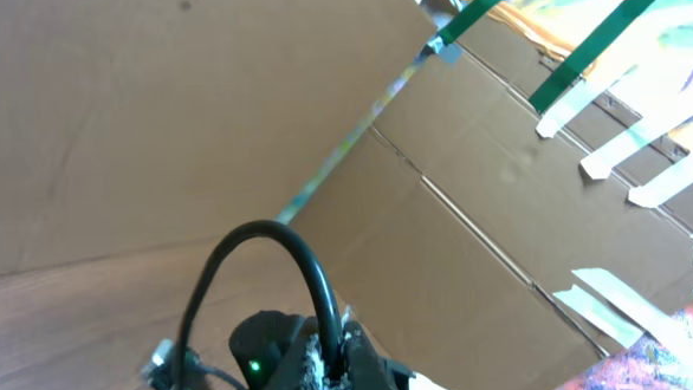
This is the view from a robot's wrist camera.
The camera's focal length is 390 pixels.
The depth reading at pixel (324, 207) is 119.5 cm.
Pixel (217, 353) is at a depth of 74.7 cm.
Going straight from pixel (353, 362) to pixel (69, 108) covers 55.8 cm.
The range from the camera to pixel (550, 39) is 90.2 cm.
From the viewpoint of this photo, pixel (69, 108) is 47.7 cm away.
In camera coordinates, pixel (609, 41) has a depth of 85.4 cm.
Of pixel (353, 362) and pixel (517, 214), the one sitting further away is pixel (517, 214).
